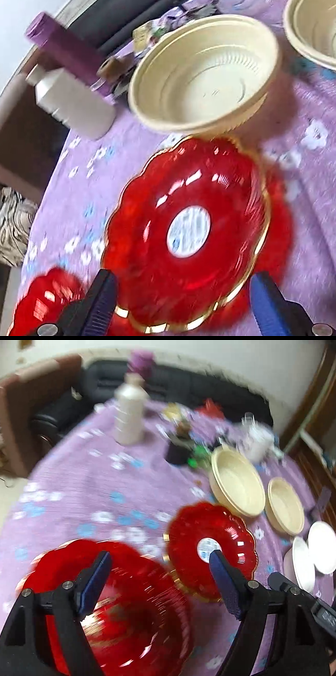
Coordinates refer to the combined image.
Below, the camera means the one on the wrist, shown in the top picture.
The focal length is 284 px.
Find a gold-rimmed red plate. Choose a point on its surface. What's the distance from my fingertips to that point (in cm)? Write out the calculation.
Where the fingertips would meet: at (183, 280), depth ≈ 12.9 cm
Gold-rimmed red plate: at (187, 226), depth ≈ 24.1 cm
Forward = object depth - fingertip depth = 24.1 - 12.9 = 11.2 cm
Right of the fingertips ≈ 0.5 cm
Down from the fingertips ≈ -1.6 cm
Distance = sqrt(forward^2 + right^2 + down^2) = sqrt(11.2^2 + 0.5^2 + (-1.6)^2) = 11.3 cm
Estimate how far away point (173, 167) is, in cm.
25.8
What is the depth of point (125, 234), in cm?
26.8
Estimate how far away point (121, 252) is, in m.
0.259
